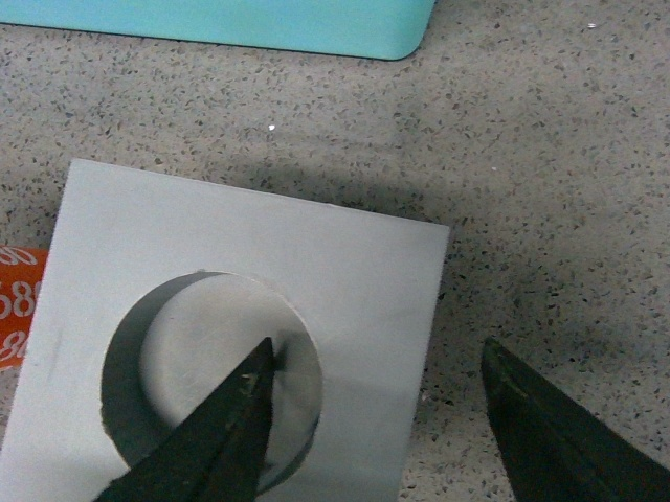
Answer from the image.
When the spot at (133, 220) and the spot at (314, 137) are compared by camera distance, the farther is the spot at (314, 137).
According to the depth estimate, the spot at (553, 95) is 0.167 m from the camera.
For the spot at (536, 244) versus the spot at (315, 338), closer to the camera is the spot at (315, 338).
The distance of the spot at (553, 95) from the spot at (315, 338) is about 0.146 m.
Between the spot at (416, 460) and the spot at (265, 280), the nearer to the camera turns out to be the spot at (265, 280).
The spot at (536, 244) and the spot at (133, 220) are 0.143 m apart.
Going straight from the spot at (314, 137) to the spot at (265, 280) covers 0.097 m.
